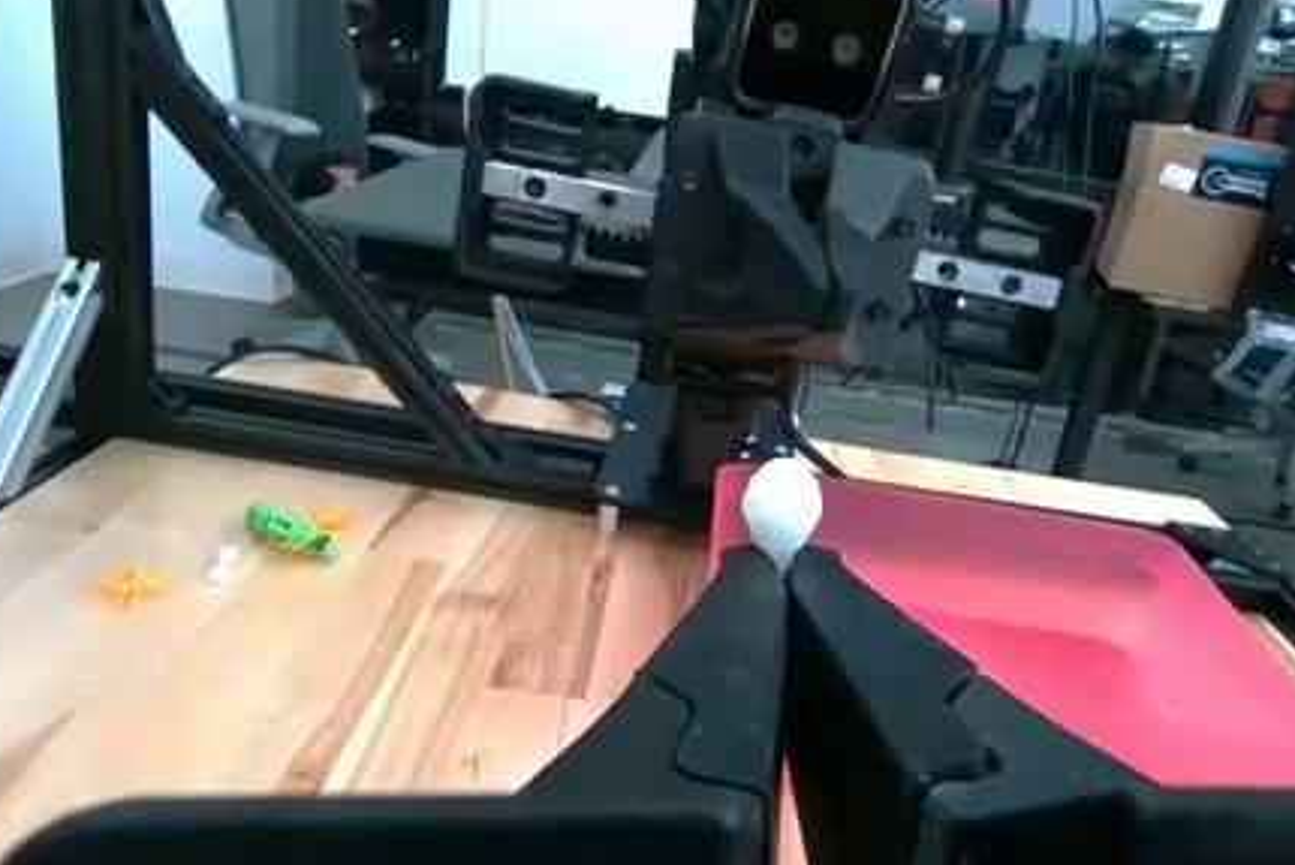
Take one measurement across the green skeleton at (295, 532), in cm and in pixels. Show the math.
Actual span ≈ 5.3 cm
Edges: (244, 515), (336, 546)
Apparent span = √((336 - 244)² + (546 - 515)²) = 97 px
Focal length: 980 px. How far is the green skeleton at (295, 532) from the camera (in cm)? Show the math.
Distance from the camera = focal length · actual span / apparent span = 980 · 5.3 / 97 = 53.5 cm
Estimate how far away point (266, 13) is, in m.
2.529
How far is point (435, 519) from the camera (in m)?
0.559
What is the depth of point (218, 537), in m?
0.505
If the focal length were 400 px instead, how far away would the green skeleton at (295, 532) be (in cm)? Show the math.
Distance from the camera = focal length · actual span / apparent span = 400 · 5.3 / 97 = 21.9 cm
